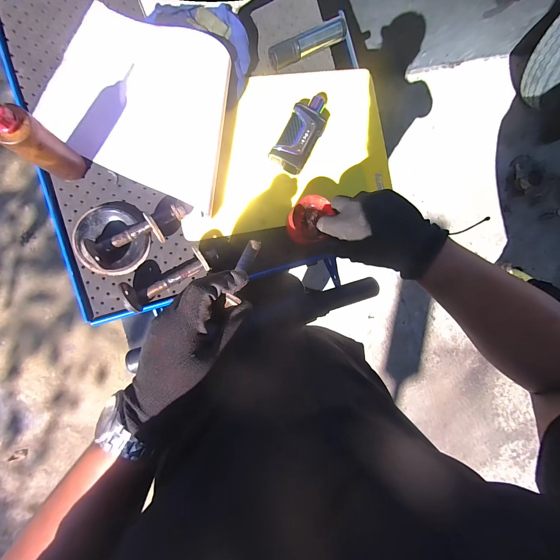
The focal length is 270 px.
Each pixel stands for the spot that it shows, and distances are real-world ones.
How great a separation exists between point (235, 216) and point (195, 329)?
23.2 centimetres

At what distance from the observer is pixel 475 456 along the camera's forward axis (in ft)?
4.818

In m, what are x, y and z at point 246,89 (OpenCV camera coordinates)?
(-0.051, -0.294, 0.415)

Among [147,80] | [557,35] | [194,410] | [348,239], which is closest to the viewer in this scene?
[194,410]

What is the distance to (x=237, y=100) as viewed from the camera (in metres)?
0.403

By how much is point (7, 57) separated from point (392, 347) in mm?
1582

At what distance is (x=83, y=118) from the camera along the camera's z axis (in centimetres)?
38.9

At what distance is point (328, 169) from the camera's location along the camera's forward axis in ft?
1.412

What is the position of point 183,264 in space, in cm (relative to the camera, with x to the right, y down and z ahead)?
(-14.4, -2.4, 40.0)

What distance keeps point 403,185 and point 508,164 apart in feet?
1.897

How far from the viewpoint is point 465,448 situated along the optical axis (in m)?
1.462

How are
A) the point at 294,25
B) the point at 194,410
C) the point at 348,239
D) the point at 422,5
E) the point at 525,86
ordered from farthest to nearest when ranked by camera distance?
the point at 525,86 → the point at 422,5 → the point at 294,25 → the point at 348,239 → the point at 194,410

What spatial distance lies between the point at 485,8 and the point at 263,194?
167.3 cm

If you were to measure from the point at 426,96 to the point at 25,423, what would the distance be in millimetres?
2579

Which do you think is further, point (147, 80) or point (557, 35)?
point (557, 35)

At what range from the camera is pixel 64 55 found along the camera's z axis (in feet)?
1.233

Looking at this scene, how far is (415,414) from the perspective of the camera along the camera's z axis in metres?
1.422

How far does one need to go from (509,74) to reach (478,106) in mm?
286

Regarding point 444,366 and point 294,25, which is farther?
point 444,366

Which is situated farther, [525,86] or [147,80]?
[525,86]

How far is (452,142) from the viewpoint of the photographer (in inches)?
60.06

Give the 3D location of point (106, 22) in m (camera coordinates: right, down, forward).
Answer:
(-0.249, -0.369, 0.385)

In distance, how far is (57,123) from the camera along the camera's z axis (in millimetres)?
377
